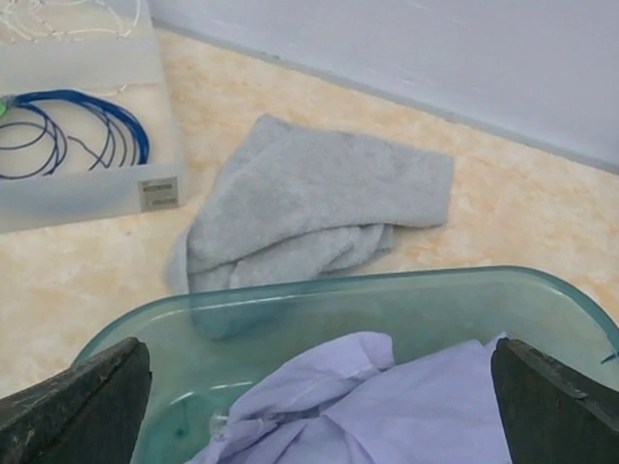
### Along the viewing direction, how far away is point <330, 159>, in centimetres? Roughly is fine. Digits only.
50

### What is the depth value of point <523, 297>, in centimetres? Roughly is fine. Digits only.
41

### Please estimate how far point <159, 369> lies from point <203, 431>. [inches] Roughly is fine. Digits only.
2

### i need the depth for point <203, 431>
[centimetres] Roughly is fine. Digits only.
39

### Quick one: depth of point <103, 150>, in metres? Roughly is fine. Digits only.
0.51

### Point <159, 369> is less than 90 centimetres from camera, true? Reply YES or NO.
YES

